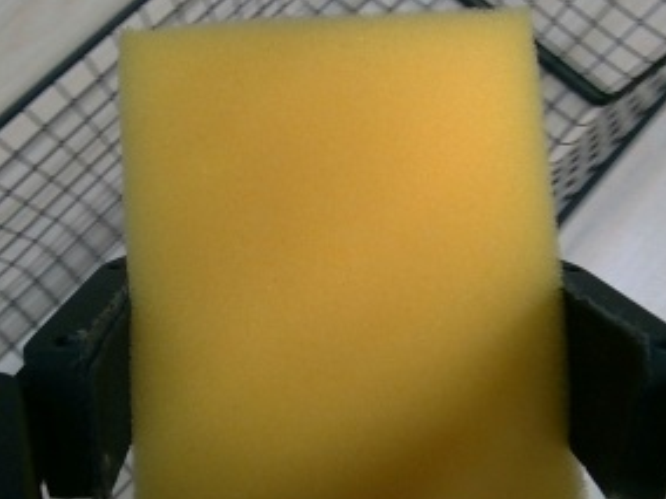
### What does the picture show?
A yellow sponge-like block is held between two dark gripper fingers above a dark wire mesh basket.

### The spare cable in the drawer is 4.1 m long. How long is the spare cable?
The spare cable is 4.1 m long.

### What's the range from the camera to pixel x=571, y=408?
8.0 centimetres.

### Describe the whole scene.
A large yellow foam block fills the middle of the view, with dark gripper fingers on its left and right. Behind it is a dark wire mesh basket resting on a pale surface.

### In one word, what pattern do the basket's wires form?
Grid

